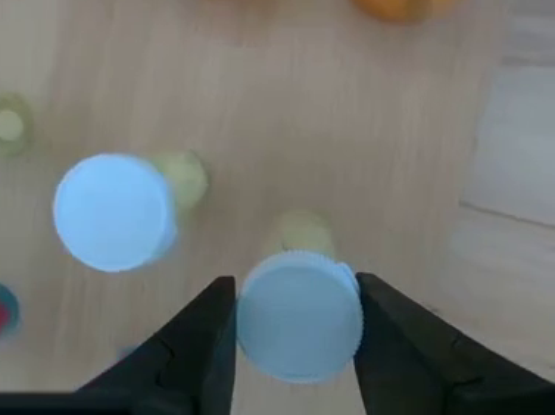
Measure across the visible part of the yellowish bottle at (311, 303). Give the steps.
Physical span ≈ 2.4 cm
Edges: (249, 272), (362, 329)
Apparent span = √((362 − 249)² + (329 − 272)²) = 127 px
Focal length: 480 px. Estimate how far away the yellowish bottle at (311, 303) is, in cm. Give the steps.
Depth = focal length × physical span ÷ apparent span = 480 × 2.4 ÷ 127 = 9.1 cm
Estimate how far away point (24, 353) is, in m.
0.193
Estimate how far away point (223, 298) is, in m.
0.093
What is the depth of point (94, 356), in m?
0.188
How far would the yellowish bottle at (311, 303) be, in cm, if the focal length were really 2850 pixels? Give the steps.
Depth = focal length × physical span ÷ apparent span = 2850 × 2.4 ÷ 127 = 53.9 cm
